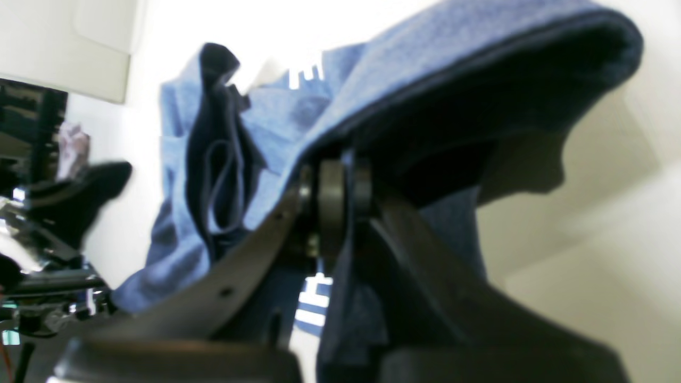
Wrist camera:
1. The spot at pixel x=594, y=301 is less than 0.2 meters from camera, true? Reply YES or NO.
YES
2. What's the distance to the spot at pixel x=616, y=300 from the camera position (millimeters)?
Maybe 91 millimeters.
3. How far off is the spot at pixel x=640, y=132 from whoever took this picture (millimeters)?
Close to 89 millimeters.
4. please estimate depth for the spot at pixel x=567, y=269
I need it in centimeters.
Depth: 10.0 centimeters.
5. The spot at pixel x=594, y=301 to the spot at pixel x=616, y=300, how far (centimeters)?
About 0.6 centimeters.
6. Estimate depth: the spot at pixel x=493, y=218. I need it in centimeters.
Looks like 11.4 centimeters.
